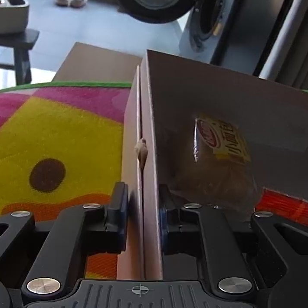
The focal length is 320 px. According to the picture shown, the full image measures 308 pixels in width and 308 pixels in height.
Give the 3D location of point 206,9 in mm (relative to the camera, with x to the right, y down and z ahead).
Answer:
(278, -738, 1538)

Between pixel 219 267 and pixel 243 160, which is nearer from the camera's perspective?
pixel 219 267

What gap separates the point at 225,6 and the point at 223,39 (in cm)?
15.0

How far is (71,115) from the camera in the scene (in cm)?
25.9

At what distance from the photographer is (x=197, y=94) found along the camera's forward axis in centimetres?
25.2

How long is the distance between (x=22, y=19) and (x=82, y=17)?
3.576 feet

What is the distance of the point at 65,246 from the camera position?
7.6 centimetres

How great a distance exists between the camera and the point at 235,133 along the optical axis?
23.1cm

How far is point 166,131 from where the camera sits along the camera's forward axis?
9.35 inches

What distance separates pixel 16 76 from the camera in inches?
40.41

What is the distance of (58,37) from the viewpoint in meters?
1.643

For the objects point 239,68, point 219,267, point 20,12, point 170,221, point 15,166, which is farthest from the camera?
point 239,68

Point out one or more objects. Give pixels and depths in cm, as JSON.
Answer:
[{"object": "snack bag", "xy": [290, 209], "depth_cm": 17.2}, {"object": "yellow label", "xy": [227, 140], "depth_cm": 22.0}]

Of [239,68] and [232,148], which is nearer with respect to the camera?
[232,148]

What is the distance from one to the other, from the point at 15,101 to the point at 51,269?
22.8 centimetres

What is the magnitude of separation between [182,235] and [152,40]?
197.4 cm

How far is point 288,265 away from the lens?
69 millimetres

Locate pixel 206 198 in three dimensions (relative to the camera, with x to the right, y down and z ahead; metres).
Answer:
(0.033, 0.029, 0.204)
